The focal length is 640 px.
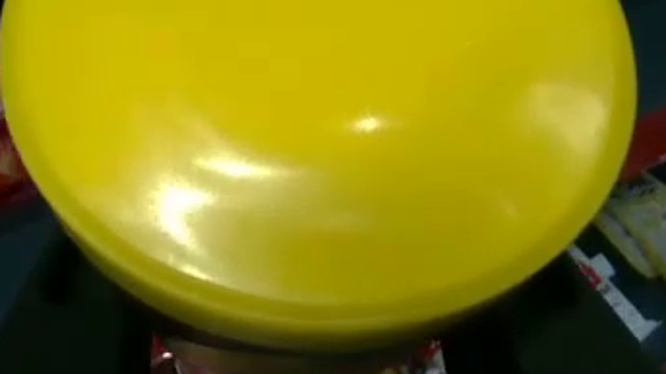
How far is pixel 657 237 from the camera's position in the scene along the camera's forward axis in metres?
0.93

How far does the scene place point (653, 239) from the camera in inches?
36.50

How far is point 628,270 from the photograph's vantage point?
36.41 inches

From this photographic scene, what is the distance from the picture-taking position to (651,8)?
2.058 ft
